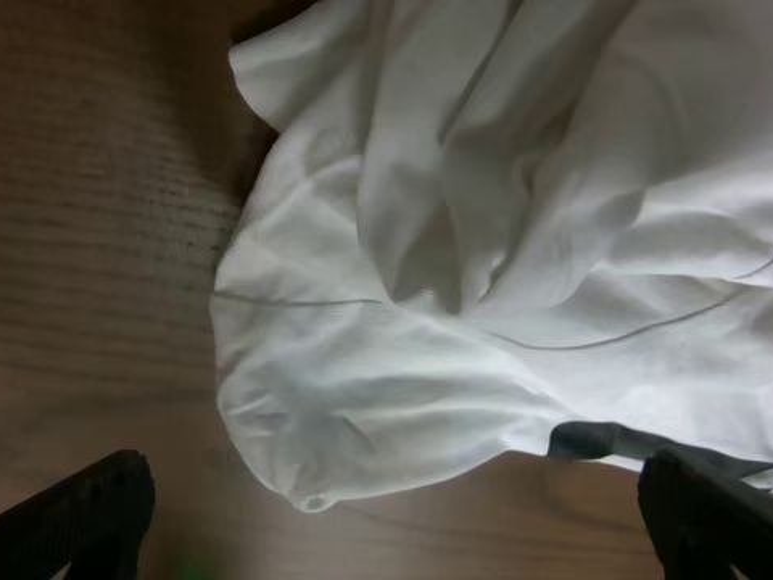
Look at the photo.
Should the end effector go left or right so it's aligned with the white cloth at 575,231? Right.
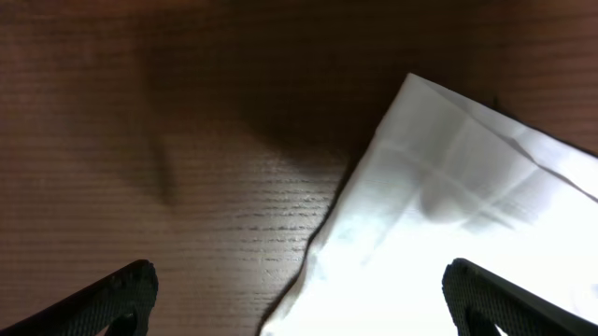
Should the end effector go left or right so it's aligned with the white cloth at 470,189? Right.
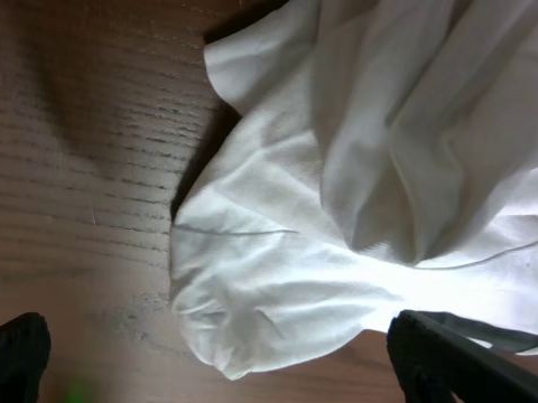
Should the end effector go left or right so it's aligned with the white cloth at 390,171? Right.
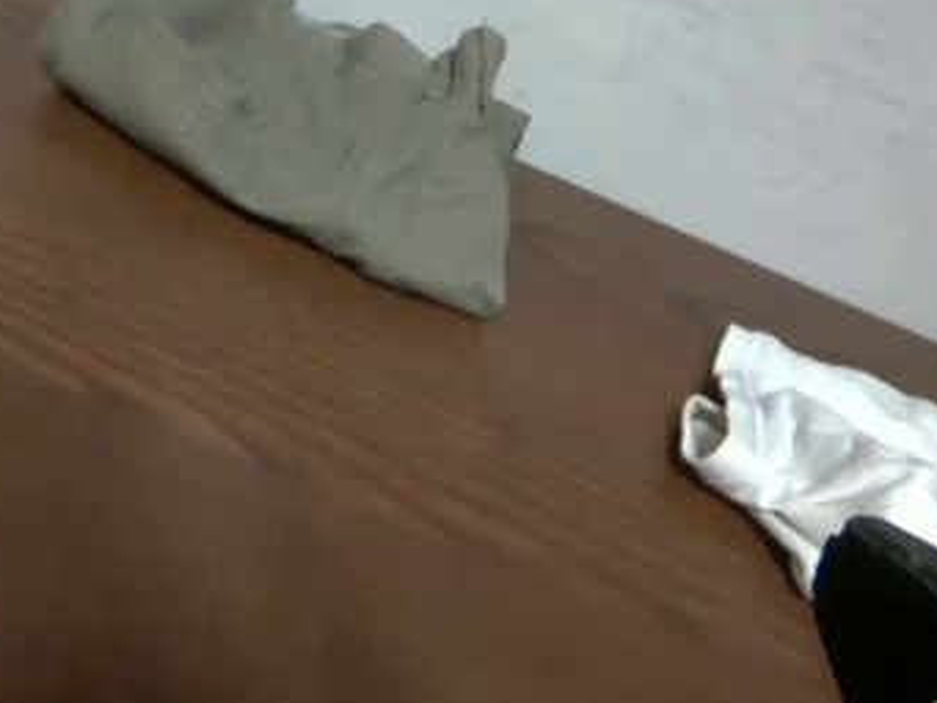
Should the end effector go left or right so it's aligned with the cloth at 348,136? Left.
